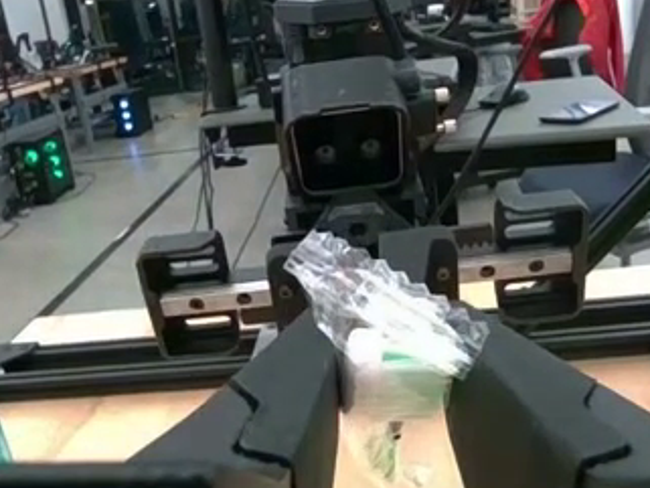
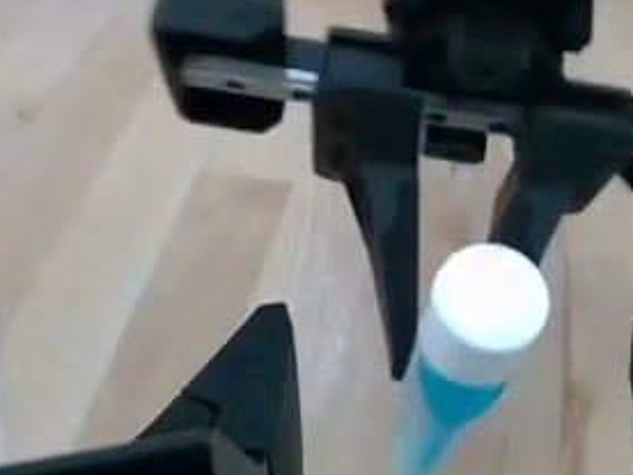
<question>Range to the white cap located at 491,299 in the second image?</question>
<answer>Around 14.7 centimeters</answer>
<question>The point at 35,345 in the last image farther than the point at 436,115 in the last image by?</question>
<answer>Around 11.8 centimeters</answer>
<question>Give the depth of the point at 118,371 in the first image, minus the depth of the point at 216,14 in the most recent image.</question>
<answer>41.5 centimeters</answer>
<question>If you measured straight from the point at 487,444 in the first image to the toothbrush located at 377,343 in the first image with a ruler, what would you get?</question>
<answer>Around 2.0 centimeters</answer>
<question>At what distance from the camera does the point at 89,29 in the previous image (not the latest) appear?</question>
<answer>Around 590.8 centimeters</answer>
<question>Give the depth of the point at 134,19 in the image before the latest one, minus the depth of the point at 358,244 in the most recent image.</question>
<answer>562.4 centimeters</answer>
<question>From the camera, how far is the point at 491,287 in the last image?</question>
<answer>Around 14.8 centimeters</answer>
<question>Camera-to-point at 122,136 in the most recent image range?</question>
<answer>Around 41.5 centimeters</answer>
